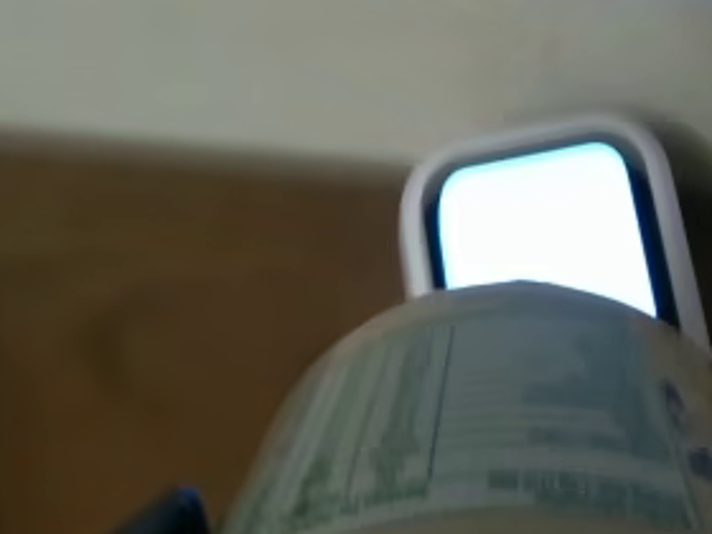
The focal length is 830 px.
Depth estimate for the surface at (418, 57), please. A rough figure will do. The camera is 30 centimeters from the surface at (418, 57).
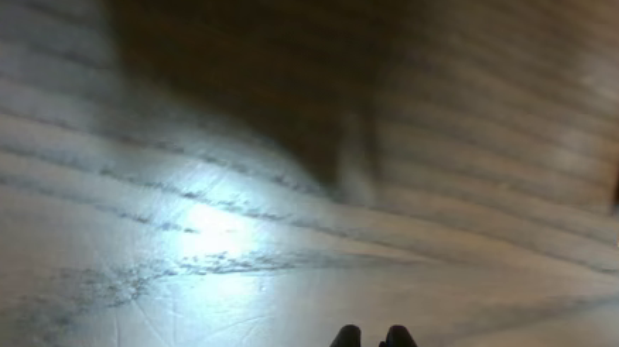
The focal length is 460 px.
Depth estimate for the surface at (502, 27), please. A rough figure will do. The camera is 10 centimeters from the surface at (502, 27).
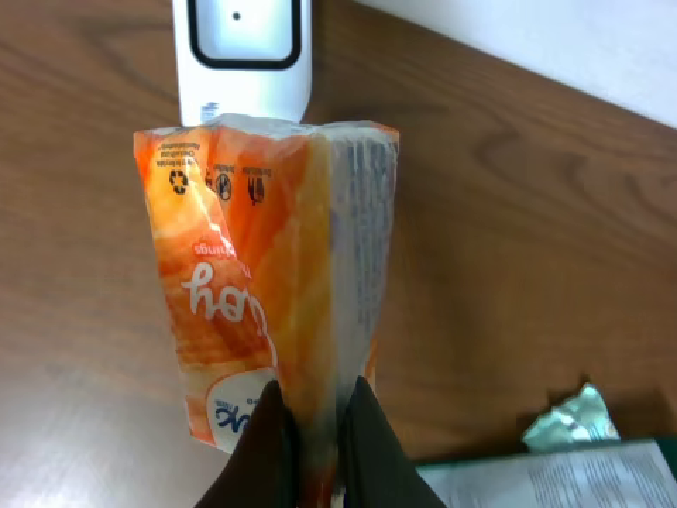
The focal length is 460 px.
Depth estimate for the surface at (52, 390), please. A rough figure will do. The camera is 30 centimeters from the surface at (52, 390).
